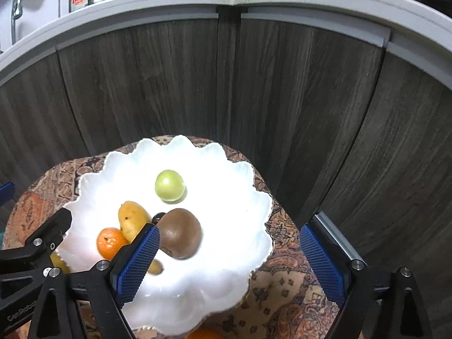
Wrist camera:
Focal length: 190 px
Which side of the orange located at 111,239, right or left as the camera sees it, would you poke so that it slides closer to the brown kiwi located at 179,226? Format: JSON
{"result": "left"}

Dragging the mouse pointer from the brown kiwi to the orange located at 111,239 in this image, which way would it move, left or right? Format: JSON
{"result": "left"}

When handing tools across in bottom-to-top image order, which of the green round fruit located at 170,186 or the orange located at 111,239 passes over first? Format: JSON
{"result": "the orange"}

